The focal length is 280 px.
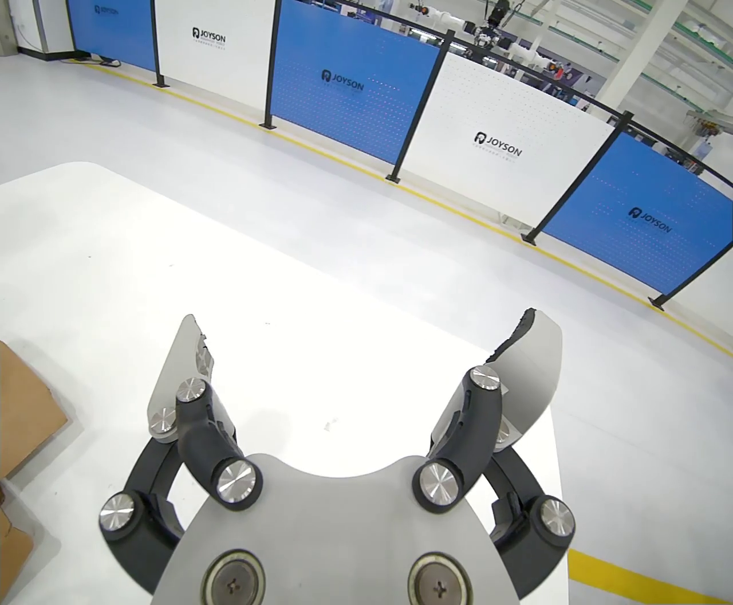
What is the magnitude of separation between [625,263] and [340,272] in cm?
270.1

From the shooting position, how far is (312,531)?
2.04 inches

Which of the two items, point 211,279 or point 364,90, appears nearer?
point 211,279

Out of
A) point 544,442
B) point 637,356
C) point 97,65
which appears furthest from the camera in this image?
point 97,65

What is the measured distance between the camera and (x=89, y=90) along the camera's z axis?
2.375 metres

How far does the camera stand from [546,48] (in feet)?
11.393

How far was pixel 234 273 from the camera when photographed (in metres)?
0.431

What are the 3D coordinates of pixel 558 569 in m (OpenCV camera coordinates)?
(0.225, 0.295, 0.255)

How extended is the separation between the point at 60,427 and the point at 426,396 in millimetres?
391

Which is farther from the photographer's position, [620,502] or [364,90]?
[364,90]

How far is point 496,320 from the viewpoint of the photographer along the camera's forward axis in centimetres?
161.3

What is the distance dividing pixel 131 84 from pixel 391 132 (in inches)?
107.02

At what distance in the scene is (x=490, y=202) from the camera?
2465 millimetres

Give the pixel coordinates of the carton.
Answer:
[23,400]

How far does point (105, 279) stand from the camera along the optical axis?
0.364 meters

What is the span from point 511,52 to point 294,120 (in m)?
2.562

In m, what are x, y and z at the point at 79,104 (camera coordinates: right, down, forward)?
(-2.315, -1.636, 2.169)

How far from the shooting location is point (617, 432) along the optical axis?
4.216ft
